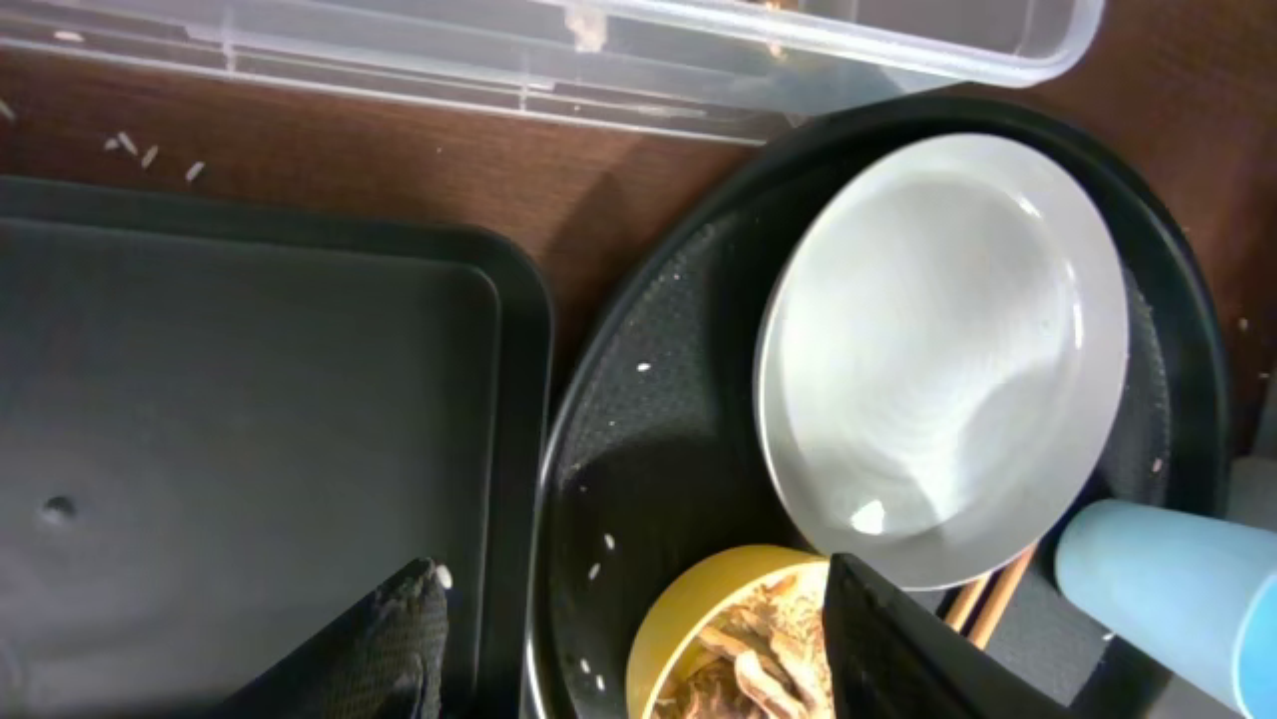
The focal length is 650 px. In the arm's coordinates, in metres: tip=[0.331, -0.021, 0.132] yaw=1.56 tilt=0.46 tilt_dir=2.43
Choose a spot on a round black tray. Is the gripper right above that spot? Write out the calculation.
Round black tray: at (653, 472)
Where the gripper would land: (517, 419)
Offset right in the picture ≈ 0.055 m
Offset up in the picture ≈ -0.027 m
Picture right, in the arm's axes = (cos(yaw), sin(yaw)) = (cos(1.56), sin(1.56)) = (0.011, 1.000)
Picture up, in the arm's axes = (-sin(yaw), cos(yaw)) = (-1.000, 0.011)
Move = offset right × picture right + offset up × picture up = 0.055 × (0.011, 1.000) + (-0.027) × (-1.000, 0.011) = (0.028, 0.055) m
New position = tip + move = (0.331, -0.021) + (0.028, 0.055) = (0.359, 0.034) m
Length of the move = √(0.028² + 0.055²) = 0.062 m
Lined up (within 0.02 m)? 0.062 ≥ 0.02, so no
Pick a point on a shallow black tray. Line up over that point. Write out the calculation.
Shallow black tray: at (276, 366)
Where the gripper would land: (517, 419)
Offset right in the picture ≈ -0.075 m
Offset up in the picture ≈ 0.018 m
Picture right, in the arm's axes = (cos(yaw), sin(yaw)) = (cos(1.56), sin(1.56)) = (0.011, 1.000)
Picture up, in the arm's axes = (-sin(yaw), cos(yaw)) = (-1.000, 0.011)
Move = offset right × picture right + offset up × picture up = -0.075 × (0.011, 1.000) + 0.018 × (-1.000, 0.011) = (-0.019, -0.075) m
New position = tip + move = (0.331, -0.021) + (-0.019, -0.075) = (0.312, -0.096) m
Length of the move = √((-0.019)² + (-0.075)²) = 0.077 m
Already lined up (within 0.02 m)? 0.077 ≥ 0.02, so no
